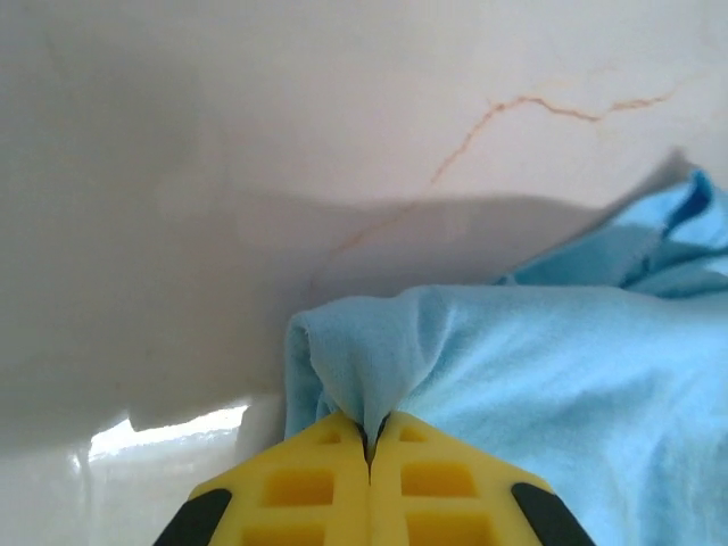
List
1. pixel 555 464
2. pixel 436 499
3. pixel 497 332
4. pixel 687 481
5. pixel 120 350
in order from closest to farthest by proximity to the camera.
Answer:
1. pixel 436 499
2. pixel 120 350
3. pixel 497 332
4. pixel 555 464
5. pixel 687 481

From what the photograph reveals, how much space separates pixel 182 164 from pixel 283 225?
0.02m

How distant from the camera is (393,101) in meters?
0.09

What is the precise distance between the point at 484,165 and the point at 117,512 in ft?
0.37

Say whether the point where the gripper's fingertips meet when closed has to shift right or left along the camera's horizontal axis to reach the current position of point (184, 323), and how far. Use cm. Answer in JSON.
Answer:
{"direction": "left", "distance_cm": 3.6}

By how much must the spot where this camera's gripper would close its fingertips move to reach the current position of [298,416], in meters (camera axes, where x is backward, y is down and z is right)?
(-0.008, -0.002, -0.017)

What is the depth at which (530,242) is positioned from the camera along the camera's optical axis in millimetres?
126

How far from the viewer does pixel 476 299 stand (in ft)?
0.35

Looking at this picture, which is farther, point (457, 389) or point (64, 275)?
point (457, 389)

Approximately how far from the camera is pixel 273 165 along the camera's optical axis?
86 millimetres

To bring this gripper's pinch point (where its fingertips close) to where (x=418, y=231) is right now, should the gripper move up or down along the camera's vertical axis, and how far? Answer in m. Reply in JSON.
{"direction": "up", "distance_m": 0.045}

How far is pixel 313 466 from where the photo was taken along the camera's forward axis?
7.1cm

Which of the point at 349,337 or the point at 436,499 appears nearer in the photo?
the point at 436,499

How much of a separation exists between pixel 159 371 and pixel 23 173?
0.04m

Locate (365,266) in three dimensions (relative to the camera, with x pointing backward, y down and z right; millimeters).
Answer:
(-103, -1, 0)

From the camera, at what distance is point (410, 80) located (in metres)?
0.10

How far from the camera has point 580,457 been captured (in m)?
0.14

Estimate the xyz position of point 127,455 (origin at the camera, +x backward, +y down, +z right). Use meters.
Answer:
(-0.089, 0.037, -0.048)

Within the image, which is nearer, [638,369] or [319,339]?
[319,339]

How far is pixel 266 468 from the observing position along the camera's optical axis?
6.9 cm

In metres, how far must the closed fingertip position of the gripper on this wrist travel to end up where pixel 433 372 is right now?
0.02

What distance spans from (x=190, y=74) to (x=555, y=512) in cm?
8.6

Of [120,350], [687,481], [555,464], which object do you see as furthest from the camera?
[687,481]

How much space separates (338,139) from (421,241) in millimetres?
32

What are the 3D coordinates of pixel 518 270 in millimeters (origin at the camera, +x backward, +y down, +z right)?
(-127, -1, 43)

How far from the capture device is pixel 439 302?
0.10 meters
